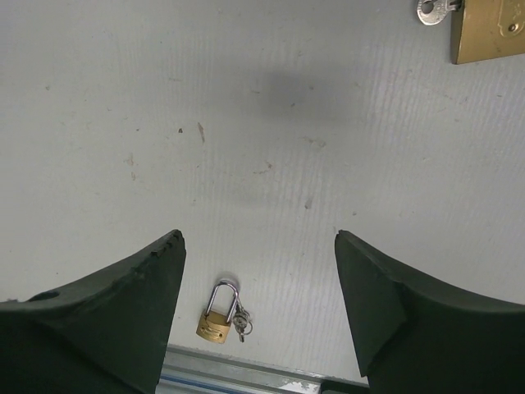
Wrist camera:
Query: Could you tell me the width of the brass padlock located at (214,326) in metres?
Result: 0.026
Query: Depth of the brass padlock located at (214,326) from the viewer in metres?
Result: 0.302
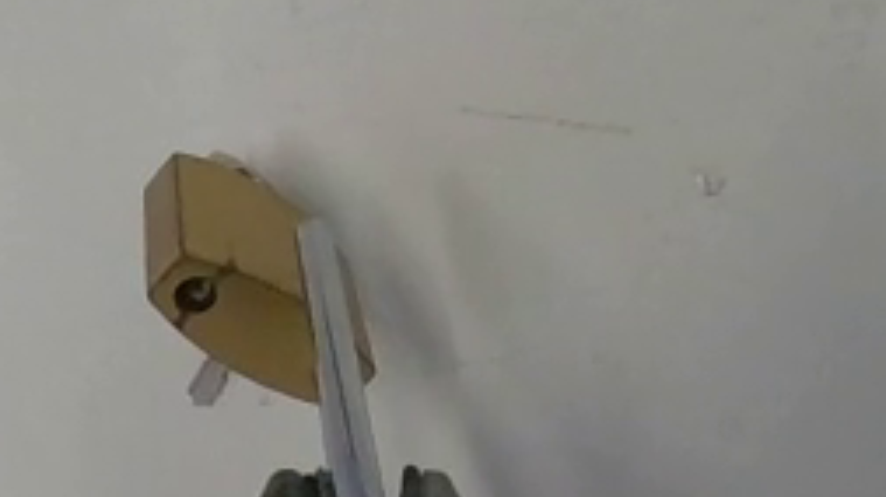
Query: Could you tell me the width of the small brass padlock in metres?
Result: 0.019
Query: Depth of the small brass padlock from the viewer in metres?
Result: 0.168
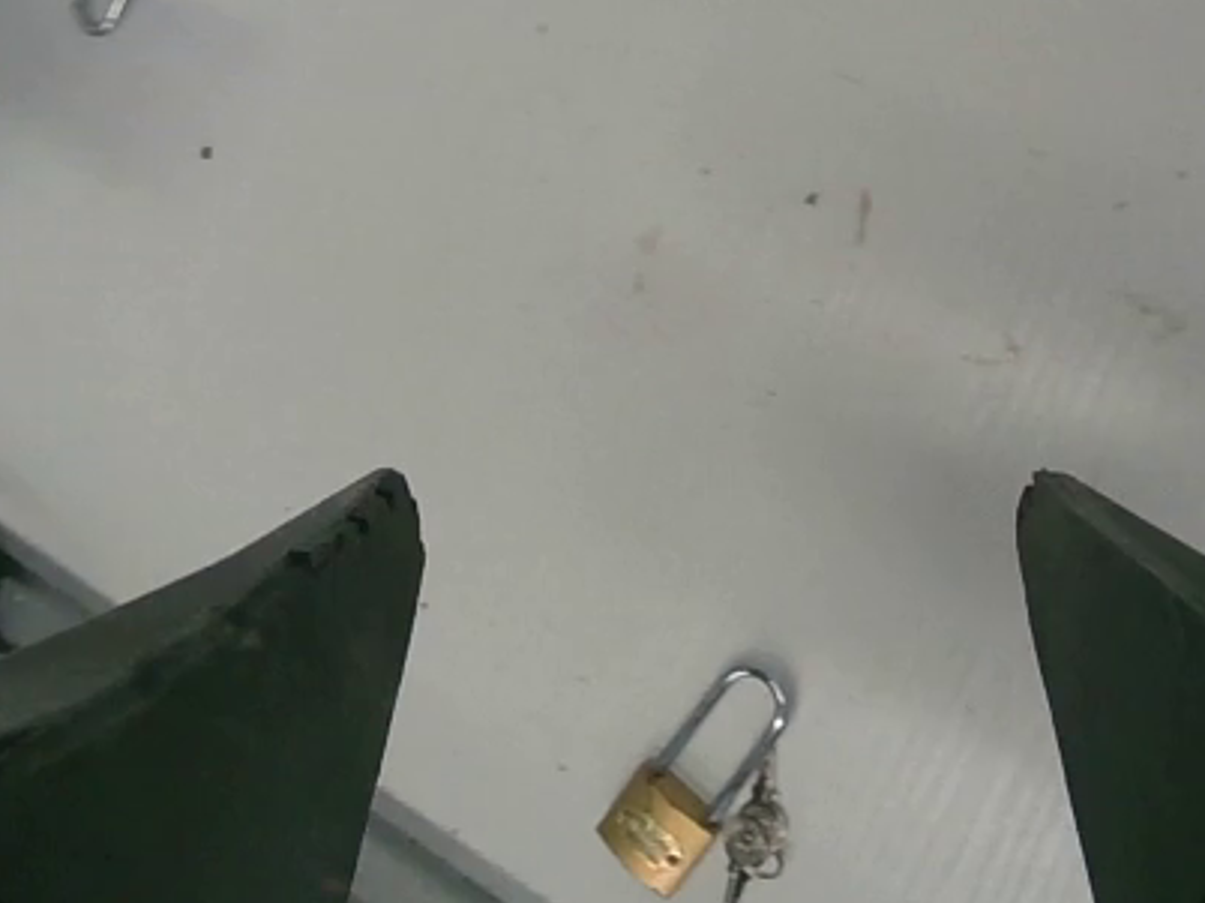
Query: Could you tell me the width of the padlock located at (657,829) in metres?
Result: 0.025
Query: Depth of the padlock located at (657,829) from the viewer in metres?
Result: 0.337
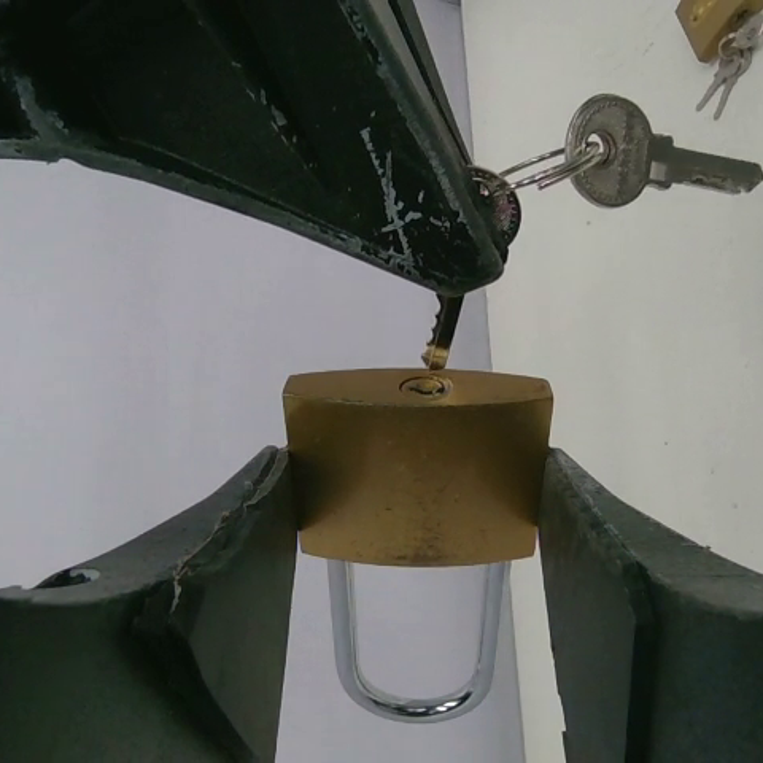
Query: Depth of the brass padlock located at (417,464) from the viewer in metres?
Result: 0.122
